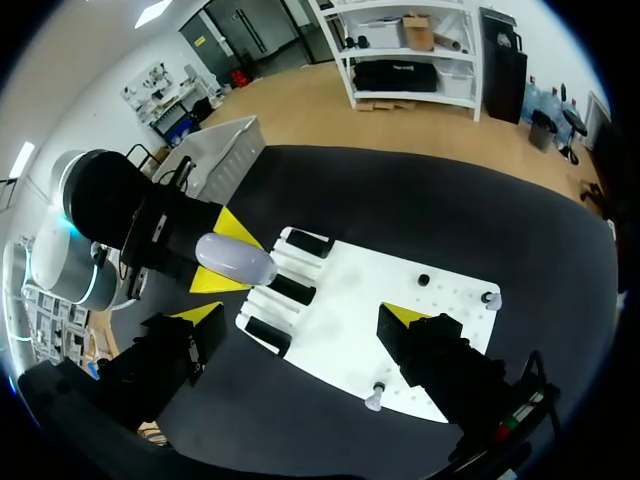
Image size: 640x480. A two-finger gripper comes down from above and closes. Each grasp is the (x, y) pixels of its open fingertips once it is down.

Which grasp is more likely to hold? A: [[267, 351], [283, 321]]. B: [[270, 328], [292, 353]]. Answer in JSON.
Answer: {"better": "A", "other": "finger_hits_object"}

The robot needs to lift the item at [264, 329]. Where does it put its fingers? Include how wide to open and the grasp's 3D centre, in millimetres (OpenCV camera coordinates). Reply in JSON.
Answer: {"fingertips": [[265, 350], [283, 320]], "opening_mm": 45, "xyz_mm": [-39, 121, 226]}

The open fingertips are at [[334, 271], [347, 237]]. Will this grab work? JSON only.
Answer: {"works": false, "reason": "misses"}

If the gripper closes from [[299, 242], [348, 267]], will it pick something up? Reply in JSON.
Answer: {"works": false, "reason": "finger_hits_object"}

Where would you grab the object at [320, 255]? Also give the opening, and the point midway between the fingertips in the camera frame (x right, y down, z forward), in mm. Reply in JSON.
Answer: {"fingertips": [[305, 263], [318, 231]], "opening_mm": 45, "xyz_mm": [5, 17, 267]}

